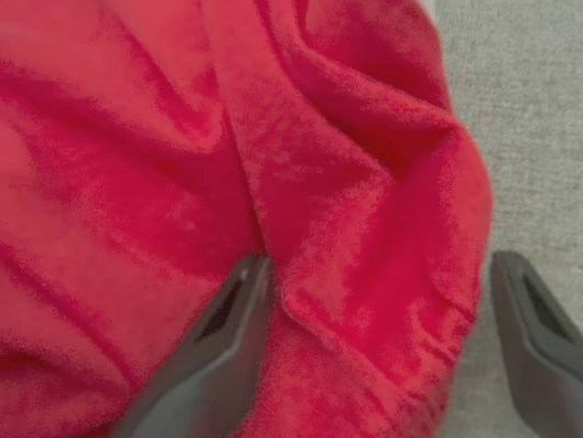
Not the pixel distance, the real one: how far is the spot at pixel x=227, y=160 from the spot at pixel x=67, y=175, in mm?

31

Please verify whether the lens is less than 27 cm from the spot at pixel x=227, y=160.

Yep.

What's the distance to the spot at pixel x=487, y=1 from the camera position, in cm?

17.2

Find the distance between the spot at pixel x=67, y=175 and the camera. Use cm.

11.2

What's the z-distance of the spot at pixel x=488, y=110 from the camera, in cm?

13.9

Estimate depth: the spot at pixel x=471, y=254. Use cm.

9.6

